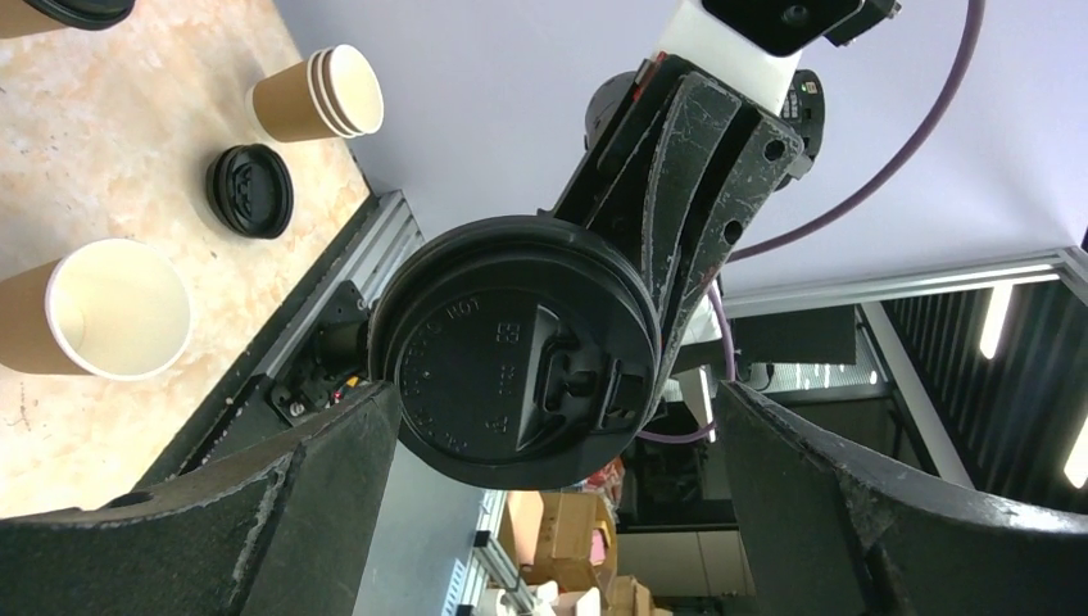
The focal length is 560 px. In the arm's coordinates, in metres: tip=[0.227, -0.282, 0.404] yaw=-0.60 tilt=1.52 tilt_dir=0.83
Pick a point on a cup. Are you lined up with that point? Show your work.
Cup: pixel (96, 311)
Where the gripper would land if lowered vertically: (471, 392)
Error right in the picture ≈ 0.080 m (as if seen from straight overhead; perspective puts the point's pixel left of the landing spot)
Error up in the picture ≈ 0.145 m
Picture right, in the arm's axes = (cos(yaw), sin(yaw)) = (cos(-0.60), sin(-0.60)) = (0.825, -0.565)
Picture up, in the arm's axes = (-sin(yaw), cos(yaw)) = (0.565, 0.825)
Move = error right × picture right + error up × picture up = 0.080 × (0.825, -0.565) + 0.145 × (0.565, 0.825) = (0.148, 0.074) m
Goal = tip + move = (0.227, -0.282) + (0.148, 0.074) = (0.375, -0.208) m
Length of the move = √(0.148² + 0.074²) = 0.165 m
Lined up (within 0.02 m)? 0.165 ≥ 0.02, so no
